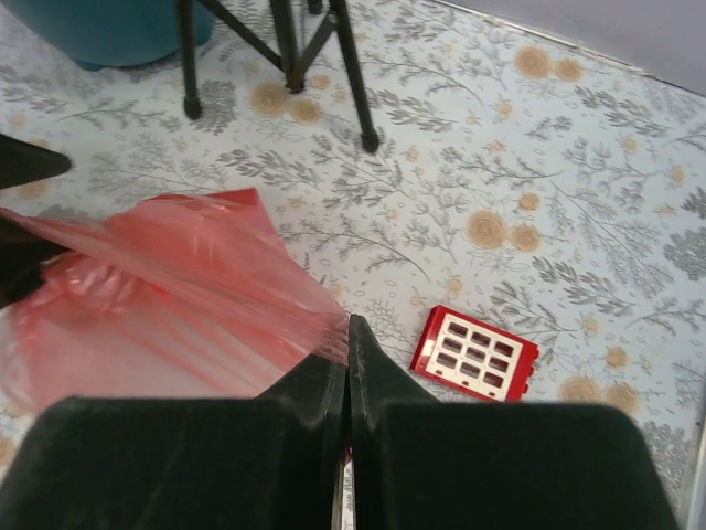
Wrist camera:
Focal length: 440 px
- the black tripod located at <292, 63> ↔ the red square toy located at <464, 353> distance: 31.0cm
- length estimate for the red square toy located at <464, 353>: 9.8cm
- the black tripod located at <292, 63> z distance from camera: 40.6cm
